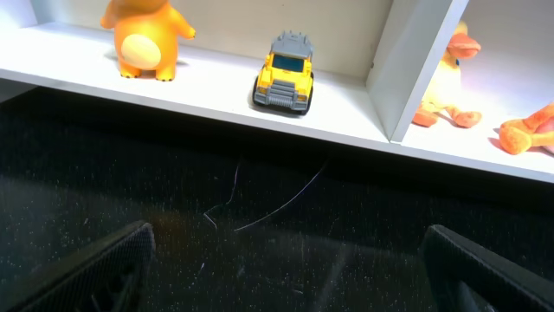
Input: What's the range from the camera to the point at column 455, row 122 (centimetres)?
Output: Approximately 35.4cm.
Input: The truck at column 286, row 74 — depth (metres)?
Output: Approximately 0.285m.
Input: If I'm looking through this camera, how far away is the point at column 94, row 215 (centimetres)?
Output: Approximately 27.5cm.
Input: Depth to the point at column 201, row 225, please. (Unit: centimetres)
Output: Approximately 28.5cm.
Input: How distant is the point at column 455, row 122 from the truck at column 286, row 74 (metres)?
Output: Approximately 0.234m.
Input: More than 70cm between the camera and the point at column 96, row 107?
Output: No.
